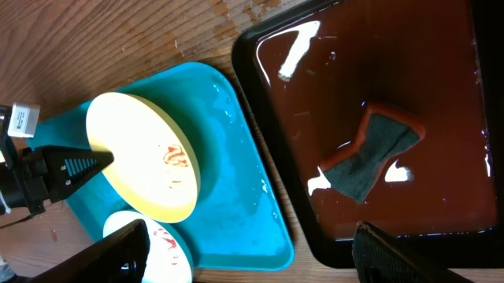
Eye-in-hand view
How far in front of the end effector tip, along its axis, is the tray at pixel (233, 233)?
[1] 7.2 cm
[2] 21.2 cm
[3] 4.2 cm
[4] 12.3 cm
[2]
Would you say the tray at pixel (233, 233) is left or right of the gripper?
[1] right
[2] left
[2]
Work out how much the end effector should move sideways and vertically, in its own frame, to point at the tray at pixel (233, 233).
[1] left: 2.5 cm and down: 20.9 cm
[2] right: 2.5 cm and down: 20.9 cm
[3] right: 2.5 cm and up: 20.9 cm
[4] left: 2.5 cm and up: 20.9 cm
[1]
